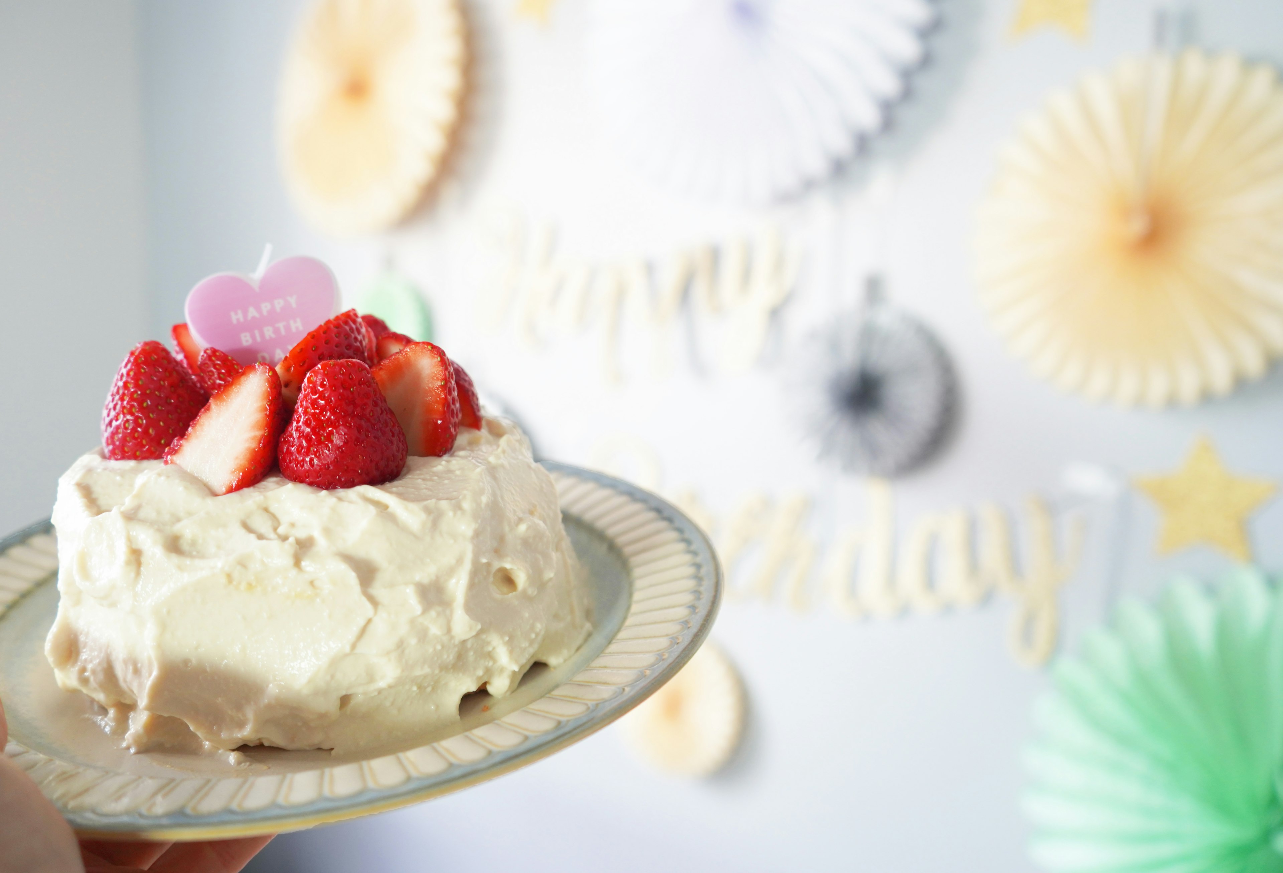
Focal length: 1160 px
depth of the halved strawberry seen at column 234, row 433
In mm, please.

287 millimeters.

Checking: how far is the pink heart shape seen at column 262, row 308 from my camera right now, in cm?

33.0 centimeters.

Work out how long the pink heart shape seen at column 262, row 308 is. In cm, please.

4.3 centimeters.

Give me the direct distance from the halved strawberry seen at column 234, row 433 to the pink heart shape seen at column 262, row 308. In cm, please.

5.7 centimeters.

